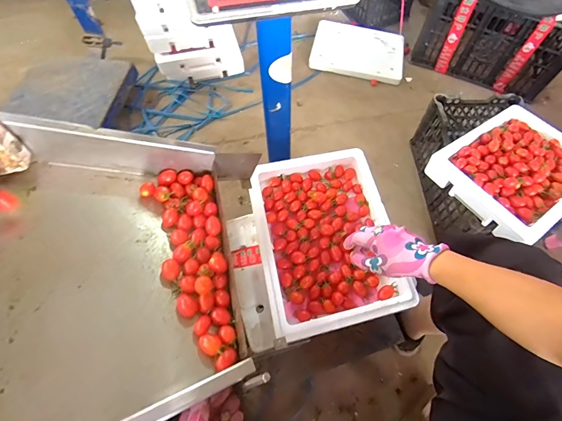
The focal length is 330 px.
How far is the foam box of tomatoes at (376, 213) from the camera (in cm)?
67.7
